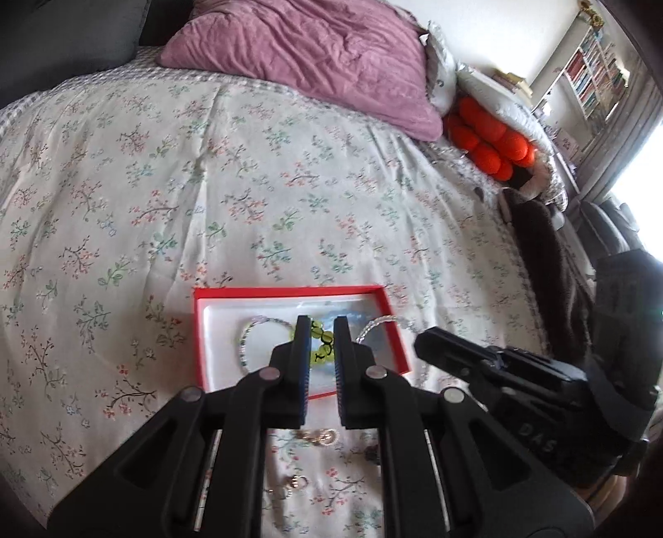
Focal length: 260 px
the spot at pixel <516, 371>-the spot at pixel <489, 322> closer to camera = the spot at pixel <516, 371>
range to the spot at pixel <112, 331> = 16.5 cm
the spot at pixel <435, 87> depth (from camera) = 63.1 cm
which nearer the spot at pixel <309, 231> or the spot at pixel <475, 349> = the spot at pixel <475, 349>
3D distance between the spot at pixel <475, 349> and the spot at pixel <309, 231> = 24.4 cm
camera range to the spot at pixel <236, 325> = 19.3 cm
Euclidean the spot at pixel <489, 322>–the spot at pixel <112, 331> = 52.6 cm
